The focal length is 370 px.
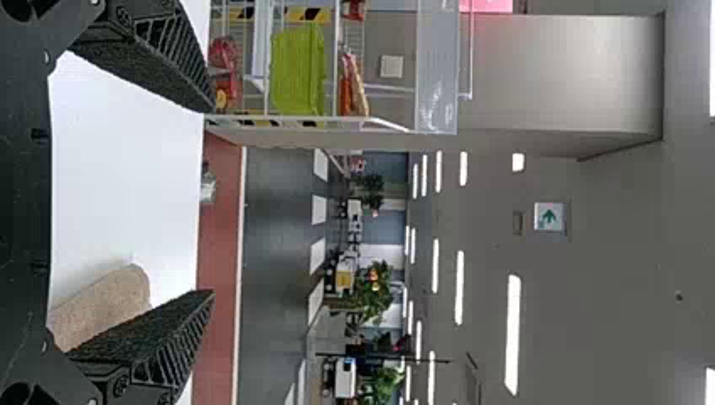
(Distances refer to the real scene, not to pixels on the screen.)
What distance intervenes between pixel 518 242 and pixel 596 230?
1.404 meters

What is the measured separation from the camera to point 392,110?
2.121 metres

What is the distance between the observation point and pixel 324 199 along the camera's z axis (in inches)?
327.10

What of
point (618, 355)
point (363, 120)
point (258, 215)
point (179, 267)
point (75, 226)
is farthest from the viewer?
point (258, 215)

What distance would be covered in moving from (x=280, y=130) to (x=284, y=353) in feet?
11.480

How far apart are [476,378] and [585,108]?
4436mm

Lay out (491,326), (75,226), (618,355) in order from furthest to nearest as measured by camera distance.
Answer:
(491,326) → (618,355) → (75,226)

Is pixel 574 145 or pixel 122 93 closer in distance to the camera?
pixel 122 93

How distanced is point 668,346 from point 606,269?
626 mm

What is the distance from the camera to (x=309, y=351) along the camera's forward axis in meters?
6.435

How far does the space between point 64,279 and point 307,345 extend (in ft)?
21.660

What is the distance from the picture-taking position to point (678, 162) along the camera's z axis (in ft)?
6.262

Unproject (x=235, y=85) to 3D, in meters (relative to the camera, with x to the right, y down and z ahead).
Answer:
(-0.524, -0.496, 1.559)

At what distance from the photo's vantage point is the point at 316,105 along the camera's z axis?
1454 mm

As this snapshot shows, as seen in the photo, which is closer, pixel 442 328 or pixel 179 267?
pixel 179 267

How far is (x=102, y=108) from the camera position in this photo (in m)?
0.375

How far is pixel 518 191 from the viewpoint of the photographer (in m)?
4.055

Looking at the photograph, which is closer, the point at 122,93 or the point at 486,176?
the point at 122,93

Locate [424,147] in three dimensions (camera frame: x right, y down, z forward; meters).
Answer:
(0.485, -0.389, 2.671)

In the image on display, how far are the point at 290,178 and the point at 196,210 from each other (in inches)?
175.08

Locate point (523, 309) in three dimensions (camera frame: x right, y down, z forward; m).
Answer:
(1.731, 1.135, 3.791)

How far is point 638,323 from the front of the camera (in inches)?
84.97

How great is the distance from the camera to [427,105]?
1.666 meters
